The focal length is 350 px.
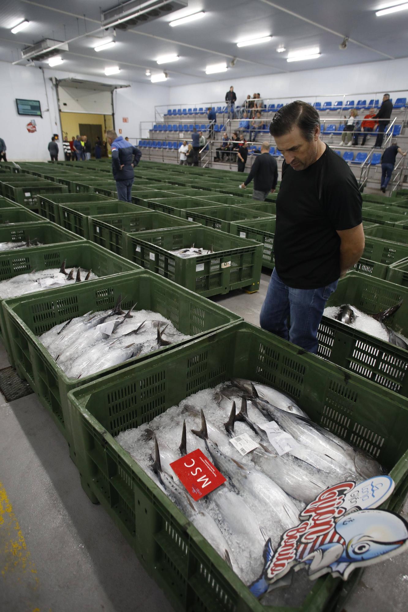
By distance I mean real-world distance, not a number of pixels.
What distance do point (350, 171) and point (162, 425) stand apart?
1.58 meters

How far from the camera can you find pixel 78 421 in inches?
59.1

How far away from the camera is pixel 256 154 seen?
573 inches

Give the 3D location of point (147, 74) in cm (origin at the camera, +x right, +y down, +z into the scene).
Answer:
(-295, -1218, 1850)

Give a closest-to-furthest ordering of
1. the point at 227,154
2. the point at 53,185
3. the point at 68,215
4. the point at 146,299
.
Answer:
the point at 146,299 < the point at 68,215 < the point at 53,185 < the point at 227,154

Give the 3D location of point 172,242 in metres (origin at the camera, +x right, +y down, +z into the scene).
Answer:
(-0.41, -0.83, 4.60)

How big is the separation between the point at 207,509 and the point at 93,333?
57.9 inches

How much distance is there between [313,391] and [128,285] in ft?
5.62

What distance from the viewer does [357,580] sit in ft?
4.01

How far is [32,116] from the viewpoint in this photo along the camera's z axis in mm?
17875

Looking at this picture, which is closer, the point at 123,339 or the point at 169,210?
the point at 123,339

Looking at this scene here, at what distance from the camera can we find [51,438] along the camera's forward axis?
212 centimetres

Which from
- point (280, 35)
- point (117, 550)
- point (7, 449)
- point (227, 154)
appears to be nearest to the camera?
point (117, 550)

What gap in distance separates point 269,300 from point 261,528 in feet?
4.14

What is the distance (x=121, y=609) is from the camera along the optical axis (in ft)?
4.48

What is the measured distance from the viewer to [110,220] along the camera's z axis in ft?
16.0

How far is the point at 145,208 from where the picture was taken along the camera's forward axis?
550cm

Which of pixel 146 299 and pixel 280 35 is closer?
pixel 146 299

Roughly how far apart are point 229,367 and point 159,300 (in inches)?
39.0

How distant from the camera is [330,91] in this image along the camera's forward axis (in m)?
15.6

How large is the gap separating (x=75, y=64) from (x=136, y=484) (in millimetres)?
20478

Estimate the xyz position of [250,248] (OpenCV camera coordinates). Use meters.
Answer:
(0.55, -0.68, 4.13)

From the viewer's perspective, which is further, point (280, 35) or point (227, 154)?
point (227, 154)
